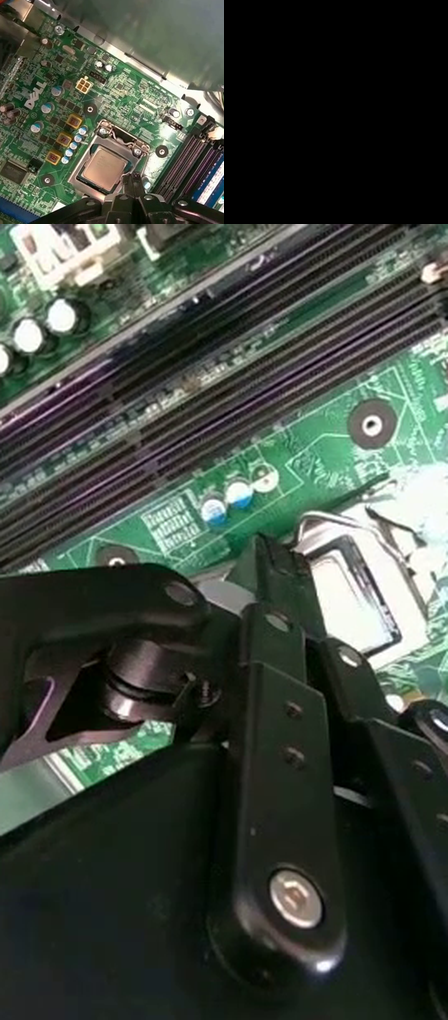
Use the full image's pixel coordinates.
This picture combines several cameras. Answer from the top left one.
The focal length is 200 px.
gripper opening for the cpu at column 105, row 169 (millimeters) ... 31
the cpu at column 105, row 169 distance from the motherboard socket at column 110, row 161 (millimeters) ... 9
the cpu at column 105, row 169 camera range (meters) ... 0.17
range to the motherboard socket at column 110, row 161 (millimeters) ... 172
